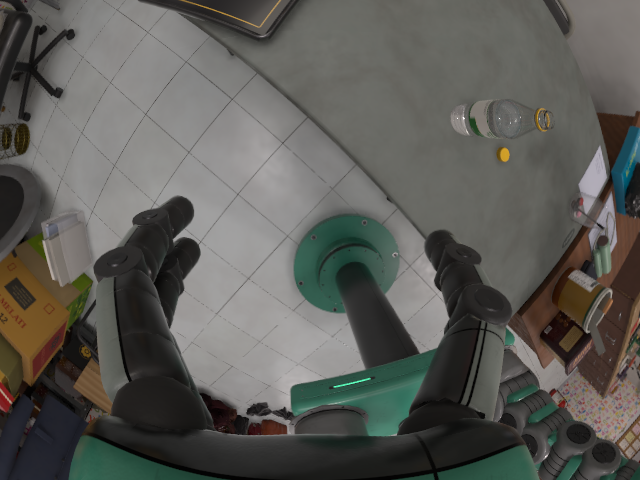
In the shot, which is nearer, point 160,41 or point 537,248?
point 537,248

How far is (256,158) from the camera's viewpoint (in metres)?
1.107

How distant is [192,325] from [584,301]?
1.771 meters

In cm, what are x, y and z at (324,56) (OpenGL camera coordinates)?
(0.7, 30.1, -36.7)

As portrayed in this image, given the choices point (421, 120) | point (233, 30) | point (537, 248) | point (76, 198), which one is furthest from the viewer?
point (76, 198)

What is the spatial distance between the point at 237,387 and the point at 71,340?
4.171 feet

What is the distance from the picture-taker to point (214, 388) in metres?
1.581

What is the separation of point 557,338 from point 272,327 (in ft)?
4.469

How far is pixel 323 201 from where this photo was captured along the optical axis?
1.213 meters

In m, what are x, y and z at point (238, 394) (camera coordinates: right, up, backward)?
(-0.580, -1.099, -1.623)

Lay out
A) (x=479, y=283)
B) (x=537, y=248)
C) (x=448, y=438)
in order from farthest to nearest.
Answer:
1. (x=537, y=248)
2. (x=479, y=283)
3. (x=448, y=438)

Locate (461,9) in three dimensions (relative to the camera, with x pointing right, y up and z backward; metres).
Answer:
(0.285, 0.464, -0.341)

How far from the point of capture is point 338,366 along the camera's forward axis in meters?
1.608

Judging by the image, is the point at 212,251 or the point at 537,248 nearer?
the point at 537,248

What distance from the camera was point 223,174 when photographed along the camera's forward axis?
1.112 meters

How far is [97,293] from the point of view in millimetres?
54

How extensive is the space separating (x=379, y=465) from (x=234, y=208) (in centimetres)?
122.7

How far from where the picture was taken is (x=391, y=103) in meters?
0.407

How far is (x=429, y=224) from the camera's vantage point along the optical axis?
19.57 inches

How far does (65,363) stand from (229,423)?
3.936 ft

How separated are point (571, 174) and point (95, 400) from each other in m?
2.276

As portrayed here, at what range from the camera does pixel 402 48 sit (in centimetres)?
37.1

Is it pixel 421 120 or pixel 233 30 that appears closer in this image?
pixel 233 30
